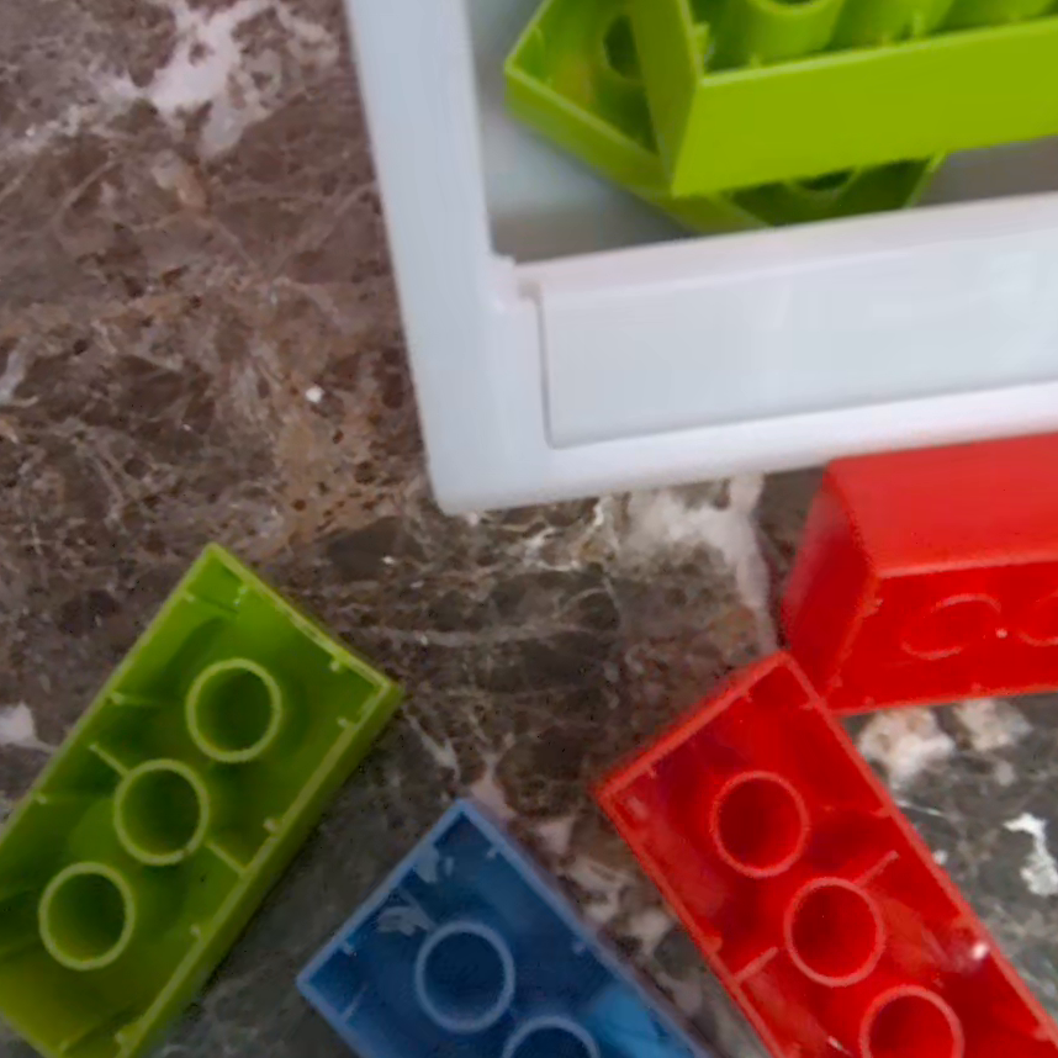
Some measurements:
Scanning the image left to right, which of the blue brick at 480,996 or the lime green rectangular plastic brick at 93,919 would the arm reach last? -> the blue brick
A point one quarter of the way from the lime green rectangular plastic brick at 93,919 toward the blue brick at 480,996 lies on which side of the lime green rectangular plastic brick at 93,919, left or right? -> right
